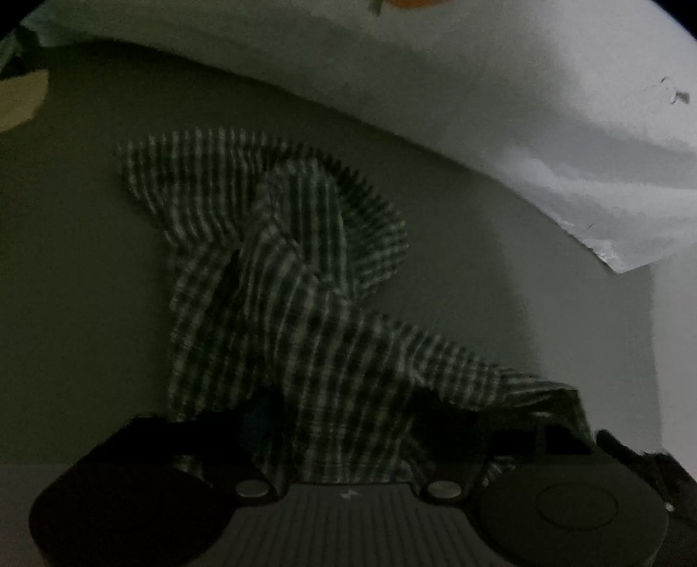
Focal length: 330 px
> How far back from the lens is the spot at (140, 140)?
8.1 inches
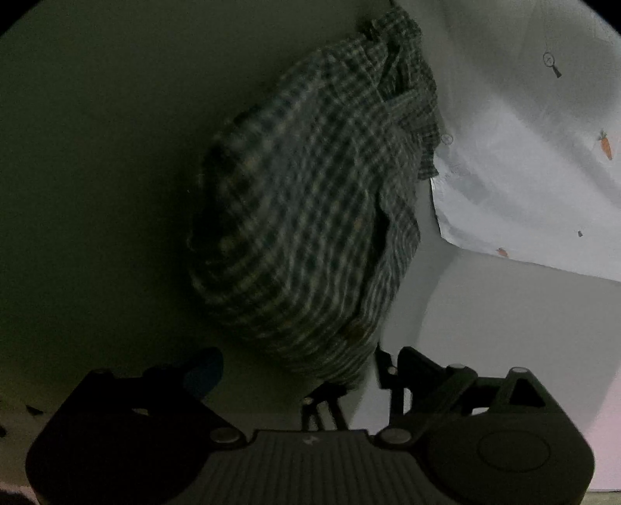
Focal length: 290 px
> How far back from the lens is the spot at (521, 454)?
1.7 inches
